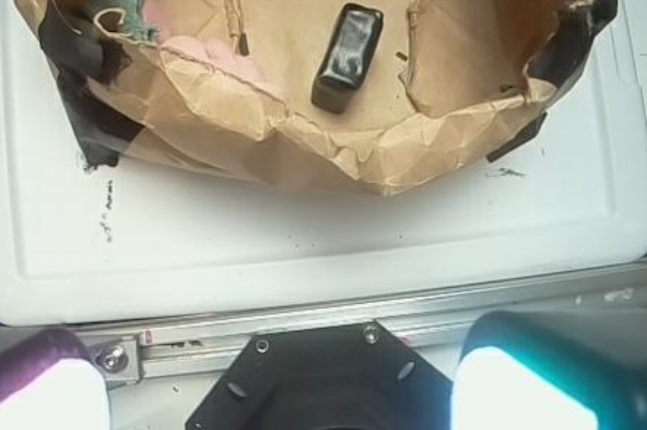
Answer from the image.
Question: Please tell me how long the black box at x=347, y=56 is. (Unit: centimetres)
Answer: 5.7 cm

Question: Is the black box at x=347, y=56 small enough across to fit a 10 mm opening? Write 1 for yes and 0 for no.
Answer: 0

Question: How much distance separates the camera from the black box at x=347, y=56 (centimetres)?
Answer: 24.6 cm

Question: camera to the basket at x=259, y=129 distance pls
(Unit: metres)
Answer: 0.165 m

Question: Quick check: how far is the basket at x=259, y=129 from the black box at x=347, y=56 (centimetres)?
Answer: 10.3 cm

